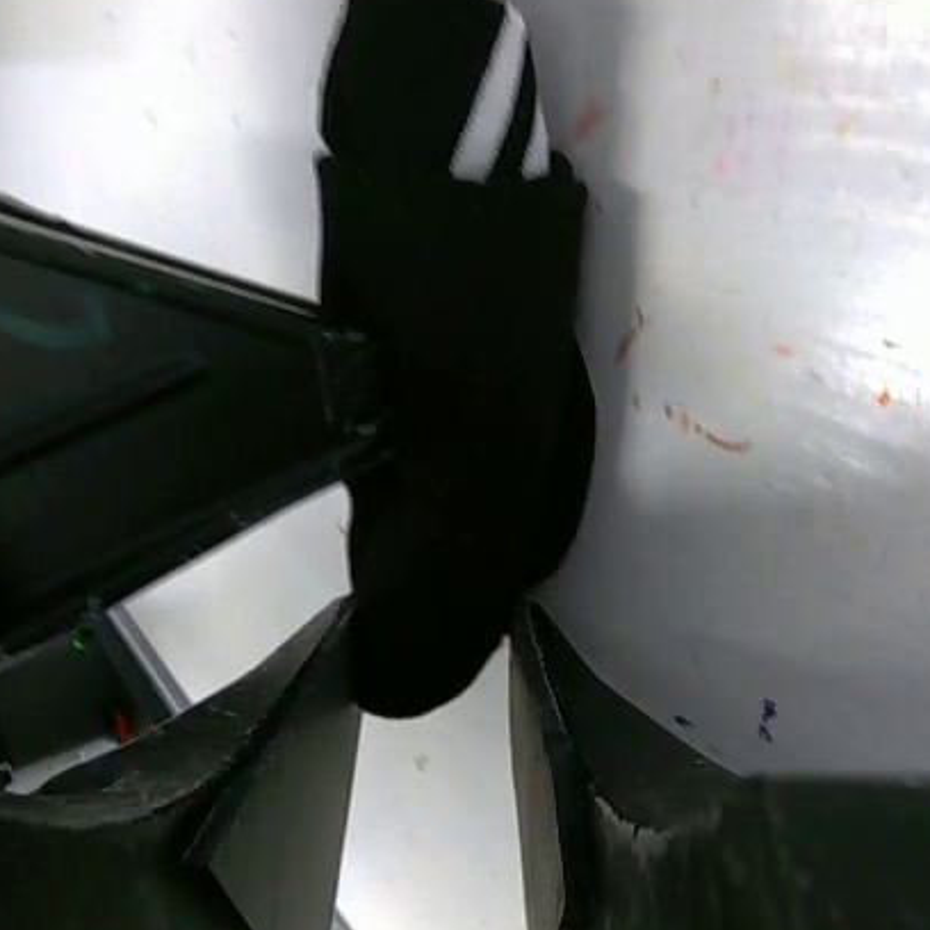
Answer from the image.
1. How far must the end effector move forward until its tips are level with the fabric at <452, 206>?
0.017 m
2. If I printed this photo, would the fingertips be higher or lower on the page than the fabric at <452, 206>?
lower
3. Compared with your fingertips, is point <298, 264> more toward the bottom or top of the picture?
top
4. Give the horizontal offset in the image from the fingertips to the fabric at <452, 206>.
0.003 m to the right
